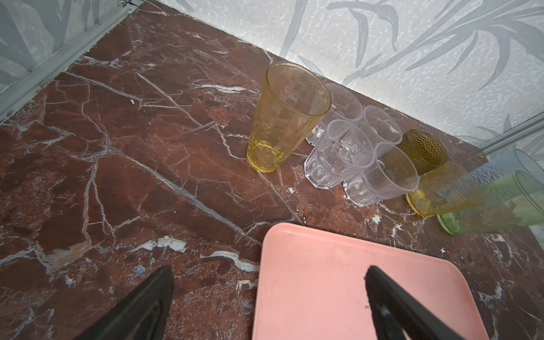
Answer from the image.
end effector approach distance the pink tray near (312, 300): 9cm.
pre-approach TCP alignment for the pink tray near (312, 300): 6cm right / 16cm down.
